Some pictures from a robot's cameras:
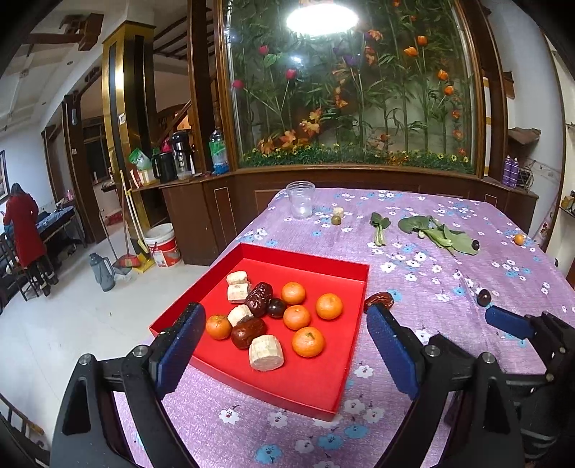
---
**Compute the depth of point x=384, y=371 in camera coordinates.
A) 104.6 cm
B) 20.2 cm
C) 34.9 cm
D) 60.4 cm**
B

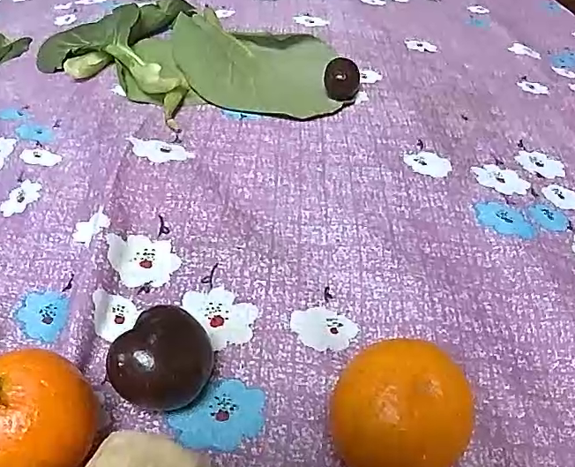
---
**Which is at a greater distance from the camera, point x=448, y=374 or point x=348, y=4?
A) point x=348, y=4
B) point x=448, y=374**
A

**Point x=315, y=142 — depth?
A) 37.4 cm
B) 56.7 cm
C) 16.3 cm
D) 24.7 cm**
D

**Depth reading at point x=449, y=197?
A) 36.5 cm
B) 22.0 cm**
B

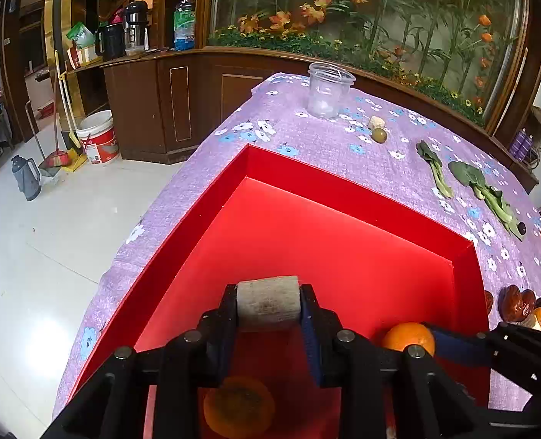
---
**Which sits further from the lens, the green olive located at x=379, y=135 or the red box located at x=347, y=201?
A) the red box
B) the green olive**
B

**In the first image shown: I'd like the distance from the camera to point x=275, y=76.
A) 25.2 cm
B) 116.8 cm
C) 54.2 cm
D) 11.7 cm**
B

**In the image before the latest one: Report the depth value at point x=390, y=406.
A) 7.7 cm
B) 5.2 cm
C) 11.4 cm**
C

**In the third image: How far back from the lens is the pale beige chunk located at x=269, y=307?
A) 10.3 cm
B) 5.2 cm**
A

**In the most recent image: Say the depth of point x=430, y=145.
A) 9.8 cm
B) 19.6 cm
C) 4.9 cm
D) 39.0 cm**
D

